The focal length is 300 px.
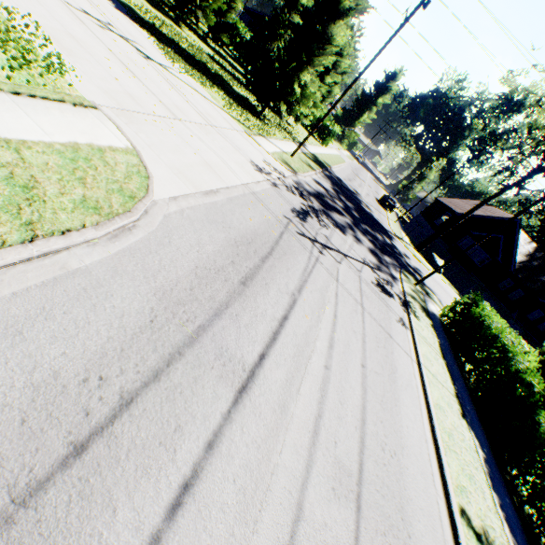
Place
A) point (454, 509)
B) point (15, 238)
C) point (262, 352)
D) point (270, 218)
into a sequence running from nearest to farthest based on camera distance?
point (15, 238)
point (262, 352)
point (454, 509)
point (270, 218)

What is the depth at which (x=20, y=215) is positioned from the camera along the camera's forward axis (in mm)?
3961

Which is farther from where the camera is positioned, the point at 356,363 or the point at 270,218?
the point at 270,218

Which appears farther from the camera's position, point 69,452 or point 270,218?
point 270,218

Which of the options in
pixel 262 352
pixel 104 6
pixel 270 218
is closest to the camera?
pixel 262 352

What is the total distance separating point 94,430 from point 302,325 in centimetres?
497

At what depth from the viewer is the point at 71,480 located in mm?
2718

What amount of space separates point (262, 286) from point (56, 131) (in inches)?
204

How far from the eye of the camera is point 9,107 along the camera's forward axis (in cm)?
513

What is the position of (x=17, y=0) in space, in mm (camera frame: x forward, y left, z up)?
(8127, 7084, 7546)

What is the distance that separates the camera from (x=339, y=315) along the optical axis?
9.12m

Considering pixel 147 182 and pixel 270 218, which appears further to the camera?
pixel 270 218

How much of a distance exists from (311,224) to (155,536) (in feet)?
38.7

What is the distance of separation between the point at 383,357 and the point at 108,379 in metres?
8.06

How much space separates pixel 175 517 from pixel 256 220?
765 cm

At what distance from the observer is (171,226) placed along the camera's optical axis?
6248 millimetres

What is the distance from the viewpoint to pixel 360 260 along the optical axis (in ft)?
49.5

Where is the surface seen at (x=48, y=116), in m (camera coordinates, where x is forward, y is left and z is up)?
(5.69, 4.36, 3.04)

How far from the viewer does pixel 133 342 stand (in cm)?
403

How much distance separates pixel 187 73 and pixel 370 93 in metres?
59.9

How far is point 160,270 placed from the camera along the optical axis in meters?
5.25

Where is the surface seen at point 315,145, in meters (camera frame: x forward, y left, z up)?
(34.91, -4.98, 14.76)

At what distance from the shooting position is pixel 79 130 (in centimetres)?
610
